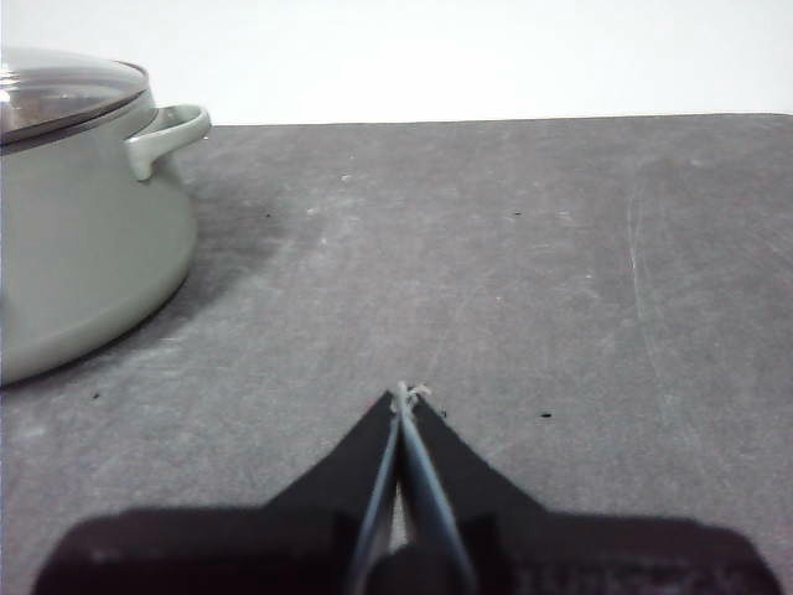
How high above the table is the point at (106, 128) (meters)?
Its height is 0.129 meters.
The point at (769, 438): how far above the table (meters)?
It's 0.000 meters up.
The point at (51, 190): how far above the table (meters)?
Its height is 0.111 meters.
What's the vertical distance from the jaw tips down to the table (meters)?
I'd estimate 0.119 meters.
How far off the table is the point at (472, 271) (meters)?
Its height is 0.000 meters.
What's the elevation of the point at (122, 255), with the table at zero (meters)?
Its height is 0.064 meters.
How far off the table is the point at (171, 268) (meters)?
It's 0.037 meters up.
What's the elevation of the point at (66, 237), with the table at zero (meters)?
It's 0.087 meters up.
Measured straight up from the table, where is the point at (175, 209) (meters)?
Its height is 0.068 meters.
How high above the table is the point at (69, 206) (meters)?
Its height is 0.101 meters.
